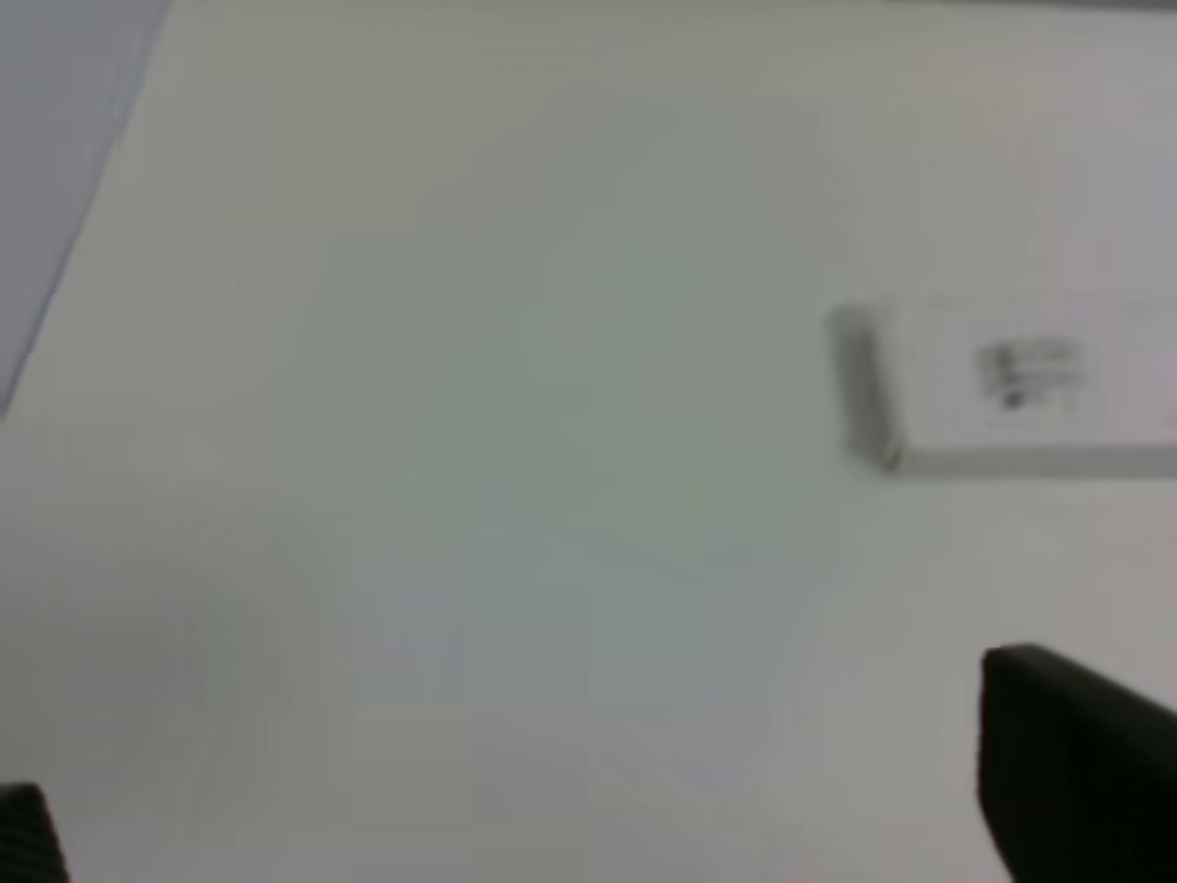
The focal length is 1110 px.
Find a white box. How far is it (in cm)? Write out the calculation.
Position in the image: (1003, 385)
Endpoints: (1026, 298), (1026, 473)
Size in the image = 473 - 298 = 175 px
Actual size: about 7.5 cm
Distance = focal length * actual size / size in the image = 1110 * 7.5 / 175 = 47.6 cm
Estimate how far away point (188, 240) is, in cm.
53.8
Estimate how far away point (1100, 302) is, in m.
0.467
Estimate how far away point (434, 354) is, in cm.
50.1
